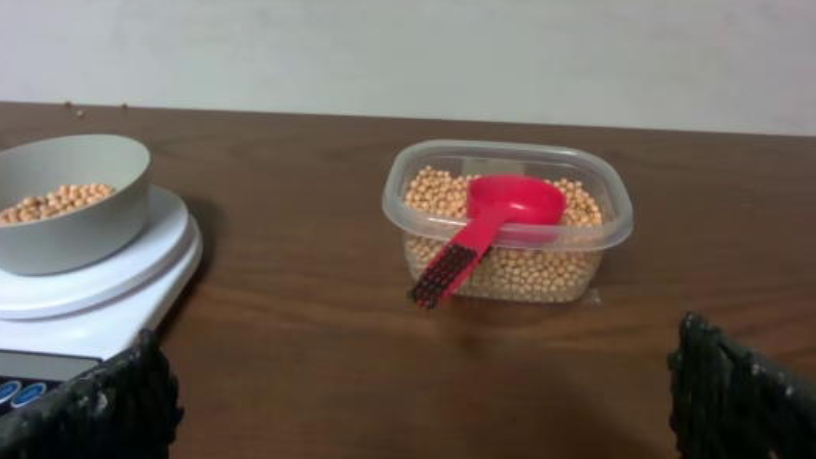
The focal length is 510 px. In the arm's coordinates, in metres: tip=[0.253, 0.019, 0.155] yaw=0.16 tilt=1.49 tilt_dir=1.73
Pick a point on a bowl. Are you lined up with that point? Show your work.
Bowl: at (61, 242)
Going straight down, the gripper lands: below the picture
Offset right in the picture ≈ -0.203 m
Offset up in the picture ≈ 0.173 m
Picture right, in the arm's axes = (cos(yaw), sin(yaw)) = (cos(0.16), sin(0.16)) = (0.987, 0.159)
Picture up, in the arm's axes = (-sin(yaw), cos(yaw)) = (-0.159, 0.987)
Move = offset right × picture right + offset up × picture up = -0.203 × (0.987, 0.159) + 0.173 × (-0.159, 0.987) = (-0.228, 0.138) m
New position = tip + move = (0.253, 0.019) + (-0.228, 0.138) = (0.025, 0.157) m
Length of the move = √((-0.228)² + 0.138²) = 0.267 m
Lined up (within 0.02 m)? 0.267 ≥ 0.02, so no
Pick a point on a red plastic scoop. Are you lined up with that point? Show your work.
Red plastic scoop: at (507, 197)
Going straight down, the gripper lands: below the picture
Offset right in the picture ≈ 0.062 m
Offset up in the picture ≈ 0.233 m
Picture right, in the arm's axes = (cos(yaw), sin(yaw)) = (cos(0.16), sin(0.16)) = (0.987, 0.159)
Picture up, in the arm's axes = (-sin(yaw), cos(yaw)) = (-0.159, 0.987)
Move = offset right × picture right + offset up × picture up = 0.062 × (0.987, 0.159) + 0.233 × (-0.159, 0.987) = (0.024, 0.240) m
New position = tip + move = (0.253, 0.019) + (0.024, 0.240) = (0.277, 0.259) m
Length of the move = √(0.024² + 0.240²) = 0.241 m
Lined up (within 0.02 m)? 0.241 ≥ 0.02, so no
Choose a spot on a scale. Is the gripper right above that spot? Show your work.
Scale: at (16, 330)
Going straight down, the gripper lands: below the picture
Offset right in the picture ≈ -0.233 m
Offset up in the picture ≈ 0.151 m
Picture right, in the arm's axes = (cos(yaw), sin(yaw)) = (cos(0.16), sin(0.16)) = (0.987, 0.159)
Picture up, in the arm's axes = (-sin(yaw), cos(yaw)) = (-0.159, 0.987)
Move = offset right × picture right + offset up × picture up = -0.233 × (0.987, 0.159) + 0.151 × (-0.159, 0.987) = (-0.254, 0.112) m
New position = tip + move = (0.253, 0.019) + (-0.254, 0.112) = (-0.001, 0.131) m
Length of the move = √((-0.254)² + 0.112²) = 0.278 m
Lined up (within 0.02 m)? 0.278 ≥ 0.02, so no
